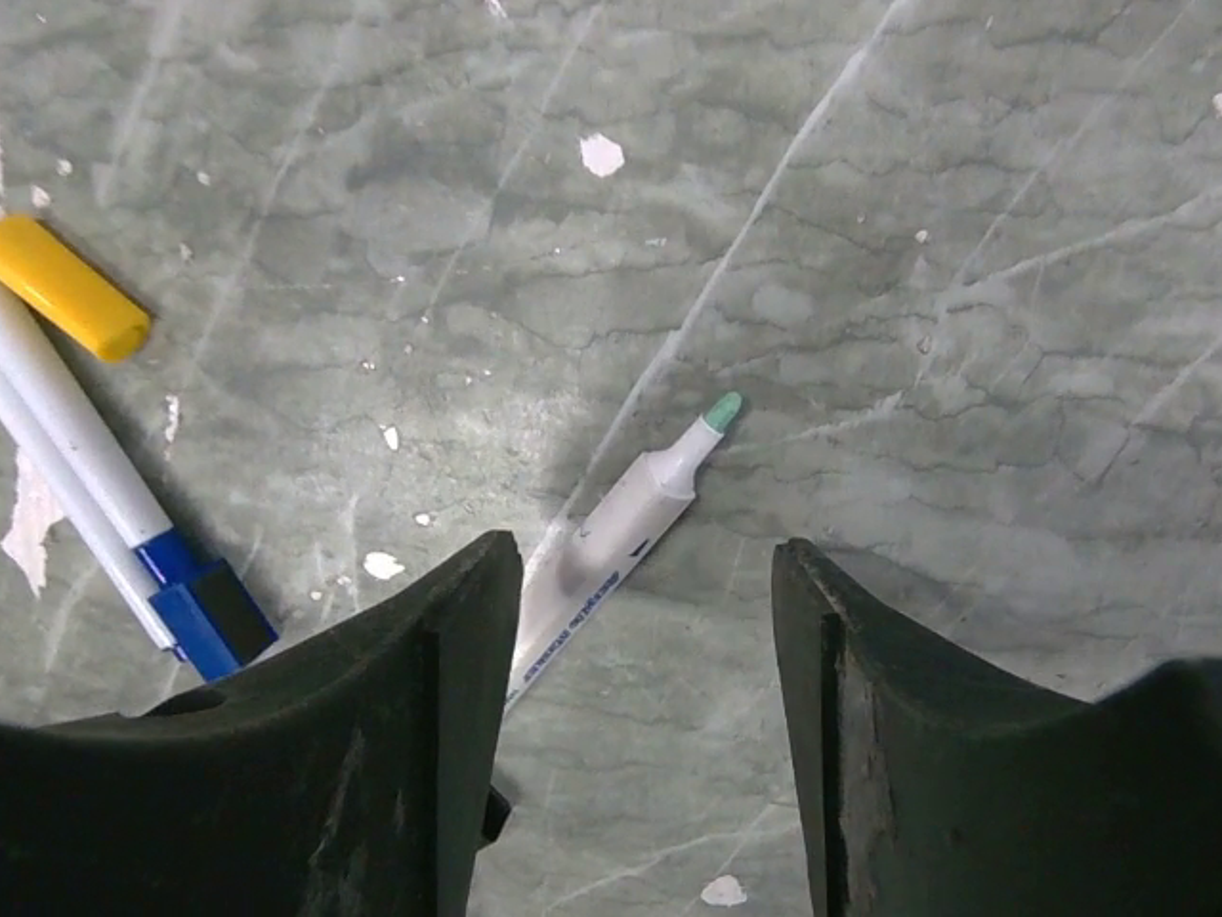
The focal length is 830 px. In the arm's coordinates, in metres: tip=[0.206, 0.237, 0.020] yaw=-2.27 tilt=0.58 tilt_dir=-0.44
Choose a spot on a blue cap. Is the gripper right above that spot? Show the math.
Blue cap: pixel (197, 595)
Spot straight below the gripper: (657, 535)
Offset right in the image ≈ -0.094 m
Offset up in the image ≈ -0.015 m
Image right, in the arm's axes = (cos(yaw), sin(yaw)) = (cos(-2.27), sin(-2.27)) = (-0.644, -0.765)
Image up, in the arm's axes = (-sin(yaw), cos(yaw)) = (0.765, -0.644)
Move = offset right * image right + offset up * image up = -0.094 * (-0.644, -0.765) + (-0.015) * (0.765, -0.644) = (0.049, 0.082) m
Target = tip + move = (0.206, 0.237) + (0.049, 0.082) = (0.255, 0.319) m
Length of the move = sqrt(0.049^2 + 0.082^2) = 0.096 m
Lined up (within 0.02 m)? 0.096 >= 0.02, so no
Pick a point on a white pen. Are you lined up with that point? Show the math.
White pen: pixel (627, 524)
Spot straight below the gripper: (657, 535)
Offset right in the image ≈ -0.006 m
Offset up in the image ≈ 0.002 m
Image right, in the arm's axes = (cos(yaw), sin(yaw)) = (cos(-2.27), sin(-2.27)) = (-0.644, -0.765)
Image up, in the arm's axes = (-sin(yaw), cos(yaw)) = (0.765, -0.644)
Move = offset right * image right + offset up * image up = -0.006 * (-0.644, -0.765) + 0.002 * (0.765, -0.644) = (0.005, 0.003) m
Target = tip + move = (0.206, 0.237) + (0.005, 0.003) = (0.211, 0.240) m
Length of the move = sqrt(0.005^2 + 0.003^2) = 0.006 m
Lined up (within 0.02 m)? 0.006 < 0.02, so yes
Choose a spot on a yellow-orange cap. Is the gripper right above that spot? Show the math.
Yellow-orange cap: pixel (56, 287)
Spot straight below the gripper: (657, 535)
Offset right in the image ≈ -0.113 m
Offset up in the image ≈ 0.047 m
Image right, in the arm's axes = (cos(yaw), sin(yaw)) = (cos(-2.27), sin(-2.27)) = (-0.644, -0.765)
Image up, in the arm's axes = (-sin(yaw), cos(yaw)) = (0.765, -0.644)
Move = offset right * image right + offset up * image up = -0.113 * (-0.644, -0.765) + 0.047 * (0.765, -0.644) = (0.109, 0.056) m
Target = tip + move = (0.206, 0.237) + (0.109, 0.056) = (0.315, 0.293) m
Length of the move = sqrt(0.109^2 + 0.056^2) = 0.123 m
Lined up (within 0.02 m)? 0.123 >= 0.02, so no
